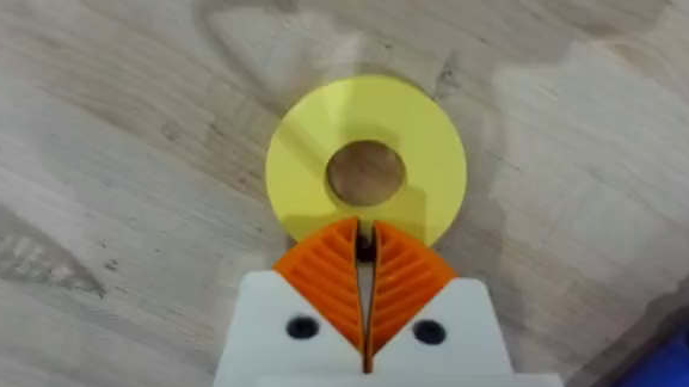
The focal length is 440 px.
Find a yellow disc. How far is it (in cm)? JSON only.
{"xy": [367, 108], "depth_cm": 18.4}
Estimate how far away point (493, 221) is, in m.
0.22
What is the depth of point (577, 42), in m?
0.19
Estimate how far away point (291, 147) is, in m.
0.19
